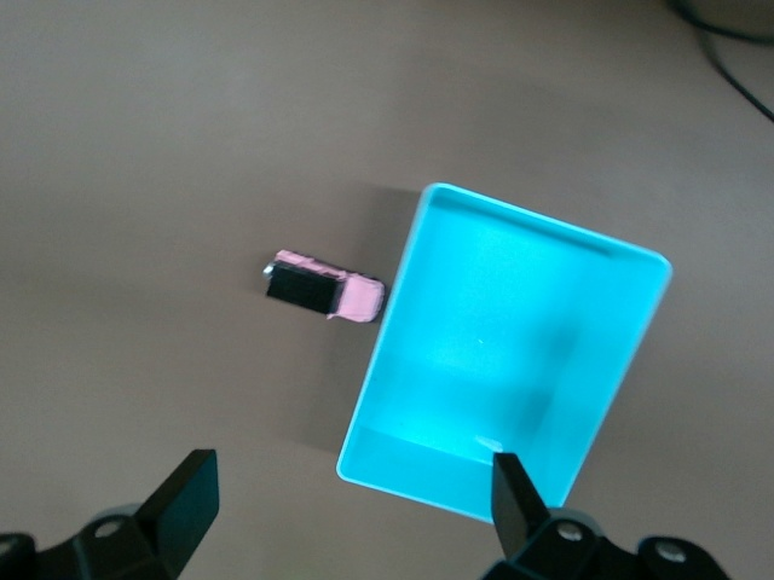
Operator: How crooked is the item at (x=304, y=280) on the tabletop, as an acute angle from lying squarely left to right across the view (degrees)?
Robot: 17°.
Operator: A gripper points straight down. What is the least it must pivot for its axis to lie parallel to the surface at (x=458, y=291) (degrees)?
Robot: 89°.
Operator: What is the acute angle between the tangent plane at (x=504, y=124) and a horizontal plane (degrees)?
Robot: 0°.
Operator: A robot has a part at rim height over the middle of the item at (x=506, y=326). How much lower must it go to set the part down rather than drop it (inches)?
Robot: 4.4 inches.
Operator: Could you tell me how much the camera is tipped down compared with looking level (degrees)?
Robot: 79°.
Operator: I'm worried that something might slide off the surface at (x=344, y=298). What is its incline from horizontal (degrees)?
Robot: 17°.
